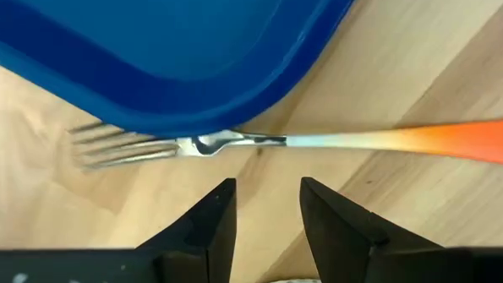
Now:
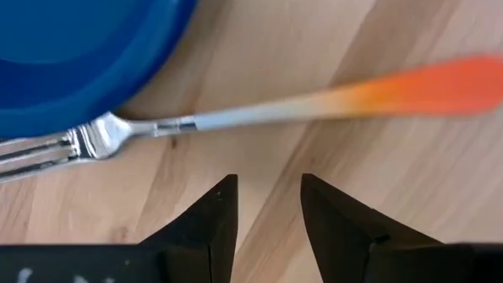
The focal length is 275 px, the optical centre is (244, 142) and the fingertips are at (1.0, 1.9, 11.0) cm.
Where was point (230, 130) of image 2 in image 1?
[310, 149]
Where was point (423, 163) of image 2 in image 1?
[463, 197]
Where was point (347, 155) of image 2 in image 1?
[398, 182]
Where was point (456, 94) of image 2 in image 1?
out of view
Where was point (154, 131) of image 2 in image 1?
[247, 141]
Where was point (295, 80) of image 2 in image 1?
[367, 119]
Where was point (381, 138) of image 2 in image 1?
[430, 172]
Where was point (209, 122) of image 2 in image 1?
[296, 141]
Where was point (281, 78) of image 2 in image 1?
[356, 116]
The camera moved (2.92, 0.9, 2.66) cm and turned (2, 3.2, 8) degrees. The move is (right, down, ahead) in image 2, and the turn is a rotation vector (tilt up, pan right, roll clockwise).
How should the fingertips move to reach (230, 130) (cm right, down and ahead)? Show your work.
Same point in image 1: (310, 149)
Lens distortion: small
Without the rotation = (310, 149) rotated by (-2, -3.2, -8) degrees = (295, 150)
Shift in x = 295 - 230 = 65 px
Pixels from centre = 295 - 244 = 51 px
Depth = (focal length * move right - pixels from centre * move ahead) / shift = (275 * 2.92 - 51 * 2.66) / 65 = (803 - 135.66) / 65 = 667.34 / 65 = 10.3 cm
Right of the camera = (x - centre x) * depth / focal length = (230 - 244) * 10.3 / 275 = -0.5 cm
Down from the camera = (y - centre y) * depth / focal length = (130 - 142) * 10.3 / 275 = -0.4 cm
Offset = (right, down, depth) - fingertips = (-0.5, -0.4, 10.3) - (1.0, 1.9, 11.0) = (-1.5, -2.3, -0.7) cm
Would the fingertips close on that exact spot? no
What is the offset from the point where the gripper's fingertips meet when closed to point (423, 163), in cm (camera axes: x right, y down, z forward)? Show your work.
Same point in image 1: (463, 197)
Lens distortion: small, but the point shifts too little to triangulate reliably
Depth by eye ~ 11.3 cm
Right of the camera = (x - centre x) * depth / focal length = (423 - 244) * 11.3 / 275 = 7.4 cm
Down from the camera = (y - centre y) * depth / focal length = (163 - 142) * 11.3 / 275 = 0.9 cm
Offset = (right, down, depth) - fingertips = (7.4, 0.9, 11.3) - (1.0, 1.9, 11.0) = (6.4, -1.0, 0.3) cm
Would the fingertips close on that exact spot? no
